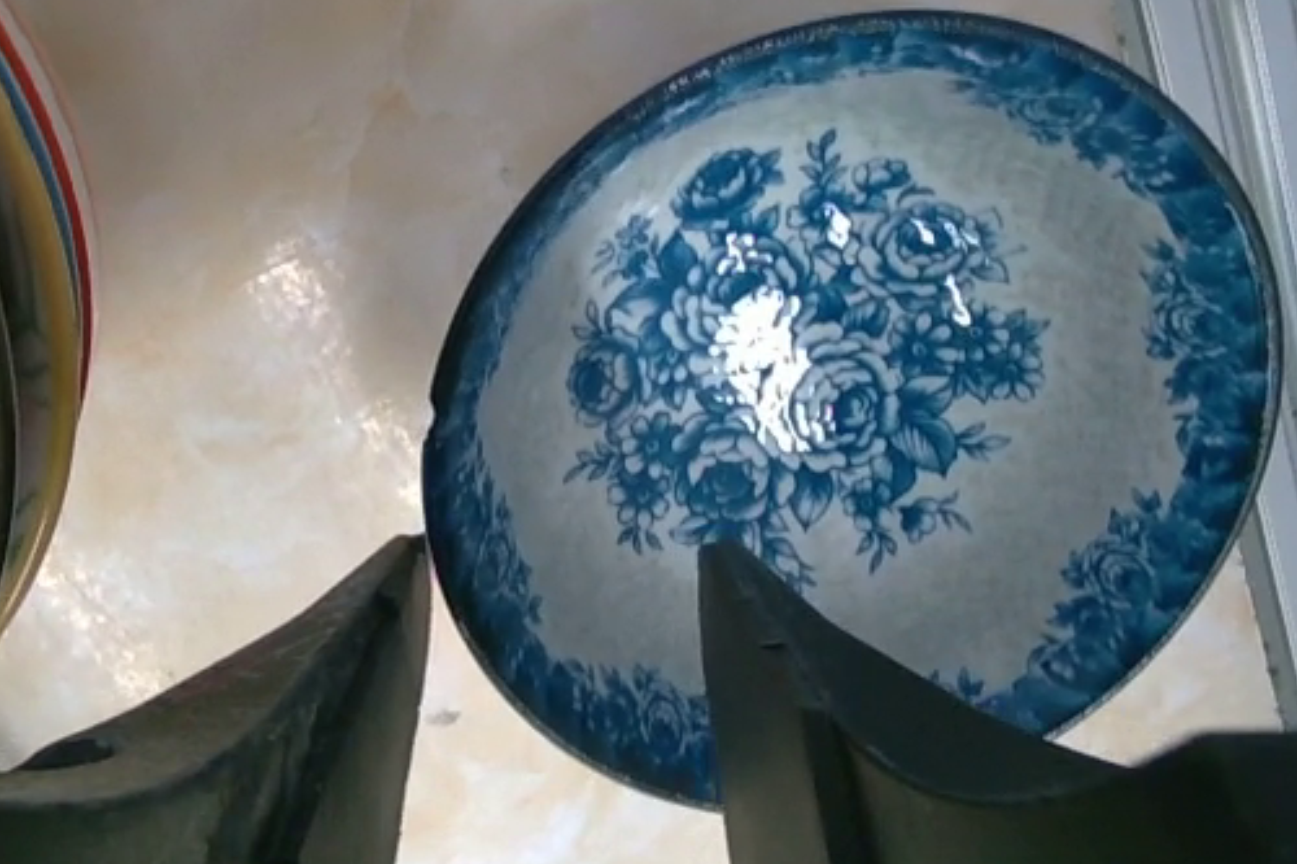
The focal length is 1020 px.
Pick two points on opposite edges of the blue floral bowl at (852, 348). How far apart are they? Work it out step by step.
Real size ≈ 11.5 cm
Edges: (425, 484), (1273, 306)
Size in pixels = sqrt((1273 - 425)^2 + (484 - 306)^2) = 866 px
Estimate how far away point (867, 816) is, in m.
0.066
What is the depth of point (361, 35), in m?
0.161
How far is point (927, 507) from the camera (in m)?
0.177
